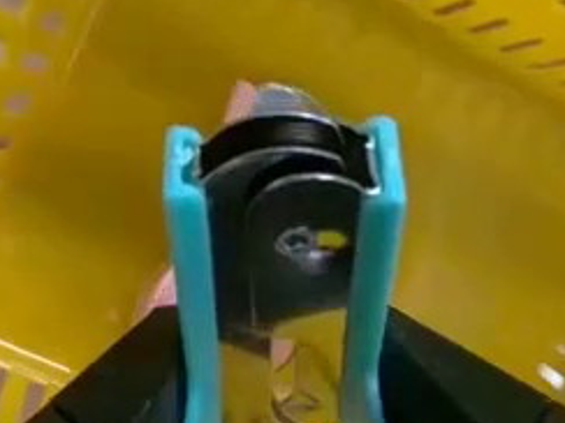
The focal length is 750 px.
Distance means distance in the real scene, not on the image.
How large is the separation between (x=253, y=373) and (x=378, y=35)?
7.3 cm

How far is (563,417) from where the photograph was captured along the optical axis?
0.075m

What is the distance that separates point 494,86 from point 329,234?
0.077m

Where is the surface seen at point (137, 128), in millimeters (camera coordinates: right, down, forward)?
(-27, -15, 135)

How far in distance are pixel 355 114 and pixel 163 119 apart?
0.036 m

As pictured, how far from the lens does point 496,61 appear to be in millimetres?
145

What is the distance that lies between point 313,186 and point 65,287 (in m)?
0.073

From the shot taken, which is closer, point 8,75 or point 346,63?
point 8,75

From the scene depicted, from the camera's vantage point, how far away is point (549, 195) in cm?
15.6

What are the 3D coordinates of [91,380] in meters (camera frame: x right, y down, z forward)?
(-0.021, 0.018, 0.080)

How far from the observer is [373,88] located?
14.3cm

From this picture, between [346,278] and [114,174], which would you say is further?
[114,174]

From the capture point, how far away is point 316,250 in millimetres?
86

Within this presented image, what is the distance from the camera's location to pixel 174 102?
0.444 feet

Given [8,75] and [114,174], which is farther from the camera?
[114,174]

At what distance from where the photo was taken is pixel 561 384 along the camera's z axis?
6.48 inches

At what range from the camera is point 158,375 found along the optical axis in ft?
0.266
